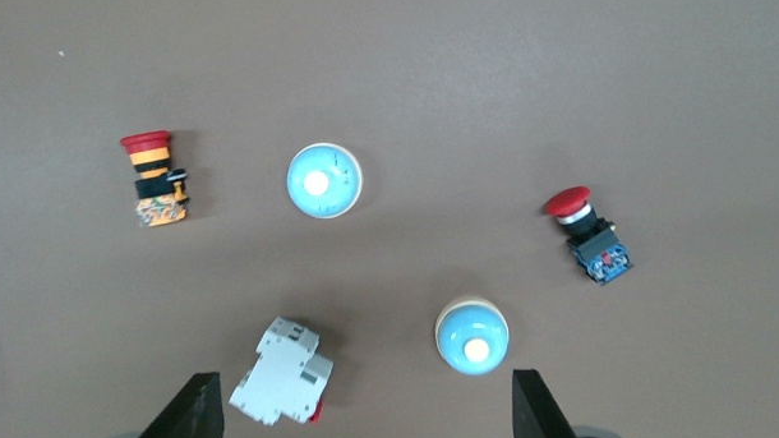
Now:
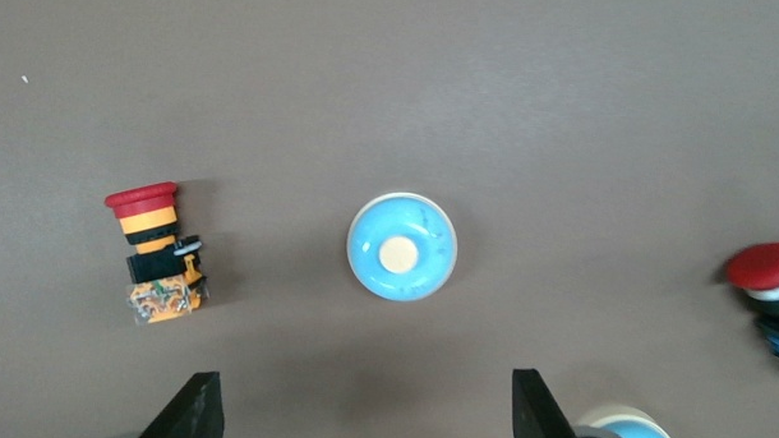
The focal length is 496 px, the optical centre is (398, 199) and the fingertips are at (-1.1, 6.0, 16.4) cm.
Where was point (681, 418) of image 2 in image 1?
[514, 305]
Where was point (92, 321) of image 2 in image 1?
[109, 225]
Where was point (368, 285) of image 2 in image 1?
[298, 205]
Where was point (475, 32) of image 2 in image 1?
[381, 32]
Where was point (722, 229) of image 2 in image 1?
[548, 177]
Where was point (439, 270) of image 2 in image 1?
[346, 196]
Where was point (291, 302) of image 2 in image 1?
[248, 216]
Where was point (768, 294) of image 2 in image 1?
[568, 219]
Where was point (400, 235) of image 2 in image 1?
[318, 171]
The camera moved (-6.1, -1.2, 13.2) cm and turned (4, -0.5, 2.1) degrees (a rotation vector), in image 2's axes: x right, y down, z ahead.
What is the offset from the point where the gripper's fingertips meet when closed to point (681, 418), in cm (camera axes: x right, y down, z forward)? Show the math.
In image 1: (514, 305)
Lens distortion: small
Without the rotation = (514, 305) rotated by (-4, 0.5, -2.1) degrees = (525, 338)
Disparity in x = 525 - 681 = -156 px
Pixels from centre = 525 - 398 = 127 px
Depth = (focal length × move right - pixels from centre × move ahead) / disparity = (496 × (-6.1) - 127 × 13.2) / (-156) = (-3025.6 - 1676.4) / (-156) = -4702 / (-156) = 30.1 cm
Right of the camera ≈ 17.4 cm
Down from the camera ≈ 13.5 cm
From the fingertips = (right, down, depth) - fingertips = (17.4, 13.5, 30.1) - (-1.1, 6.0, 16.4) = (18.5, 7.5, 13.7) cm
Would closing now pinch that exact spot? no
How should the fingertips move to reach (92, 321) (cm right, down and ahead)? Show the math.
In image 1: (109, 225)
Lens distortion: small
Without the rotation = (109, 225) rotated by (-4, 0.5, -2.1) degrees = (115, 270)
Disparity in y = 270 - 321 = -51 px
Pixels from centre = 270 - 199 = 71 px
Depth = (focal length × move down - pixels from centre × move ahead) / disparity = (496 × (-1.2) - 71 × 13.2) / (-51) = (-595.2 - 937.2) / (-51) = -1532.4 / (-51) = 30.0 cm
Right of the camera ≈ -18.7 cm
Down from the camera ≈ 7.4 cm
From the fingertips = (right, down, depth) - fingertips = (-18.7, 7.4, 30.0) - (-1.1, 6.0, 16.4) = (-17.6, 1.4, 13.6) cm
Would closing now pinch that exact spot? no
